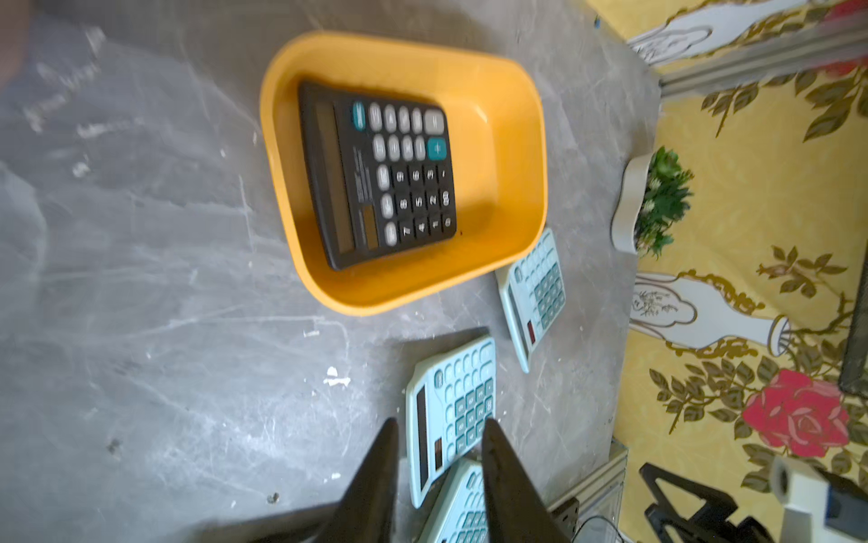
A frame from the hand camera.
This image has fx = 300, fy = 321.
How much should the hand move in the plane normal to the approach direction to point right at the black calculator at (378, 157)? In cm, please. To line the gripper up with the black calculator at (378, 157) in its own frame, it should move 4.5cm left and 5.1cm up.
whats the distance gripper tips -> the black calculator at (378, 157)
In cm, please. The gap between the jaw tips and the black calculator at (378, 157) is about 19.7cm.
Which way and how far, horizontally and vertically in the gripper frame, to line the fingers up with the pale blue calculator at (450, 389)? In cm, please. The in-plane displacement from the gripper axis to the pale blue calculator at (450, 389) amounts to 1.6cm right and 16.7cm down.
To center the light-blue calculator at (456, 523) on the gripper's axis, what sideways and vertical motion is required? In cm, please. Aligning the claw with the light-blue calculator at (456, 523) in the gripper's frame takes 2.4cm right and 32.0cm down.
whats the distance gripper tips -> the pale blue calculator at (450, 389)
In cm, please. The gap between the jaw tips and the pale blue calculator at (450, 389) is about 23.6cm.
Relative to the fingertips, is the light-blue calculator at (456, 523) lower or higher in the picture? The light-blue calculator at (456, 523) is lower in the picture.
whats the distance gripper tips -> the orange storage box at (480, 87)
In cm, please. The gap between the jaw tips and the orange storage box at (480, 87) is about 28.9cm.
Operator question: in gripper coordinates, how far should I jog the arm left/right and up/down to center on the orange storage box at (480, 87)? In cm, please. To center the orange storage box at (480, 87) on the tool axis, the gripper moves 4.3cm right and 9.8cm up.
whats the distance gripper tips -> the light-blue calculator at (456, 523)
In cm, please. The gap between the jaw tips and the light-blue calculator at (456, 523) is about 34.3cm.
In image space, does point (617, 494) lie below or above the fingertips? In the frame, point (617, 494) is below the fingertips.
